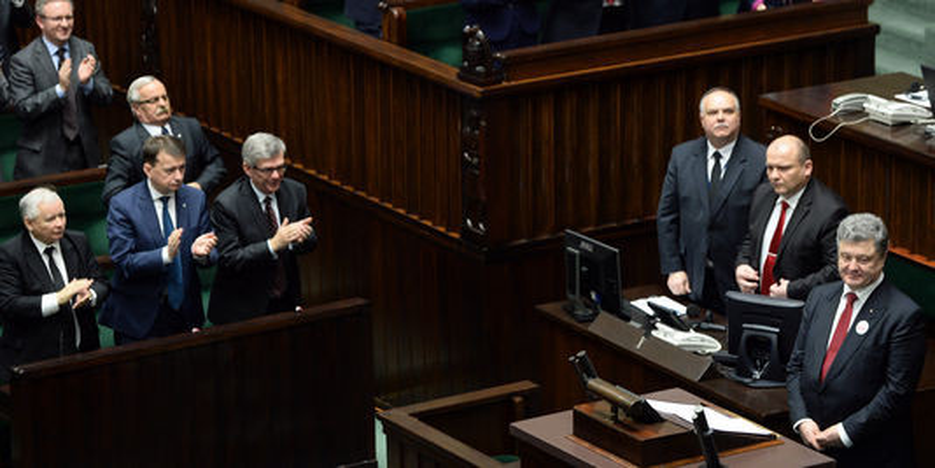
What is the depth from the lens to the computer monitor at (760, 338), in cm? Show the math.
Edges: (764, 296), (764, 386)
Physical size across the line of sight ≈ 30.1 cm
Apparent size = 386 − 296 = 90 px
Focal length ≈ 3680 px
Depth = focal length × physical size / apparent size = 3680 × 30.1 / 90 = 1230.8 cm
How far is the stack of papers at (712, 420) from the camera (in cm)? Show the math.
Edges: (658, 413), (771, 431)
Physical size across the line of sight ≈ 31.4 cm
Apparent size = √((771 − 658)² + (431 − 413)²) = 114 px
Depth = focal length × physical size / apparent size = 3680 × 31.4 / 114 = 1013.6 cm
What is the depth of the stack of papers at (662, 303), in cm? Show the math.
Edges: (631, 304), (684, 305)
Physical size across the line of sight ≈ 19.7 cm
Apparent size = √((684 − 631)² + (305 − 304)²) = 53 px
Depth = focal length × physical size / apparent size = 3680 × 19.7 / 53 = 1367.8 cm
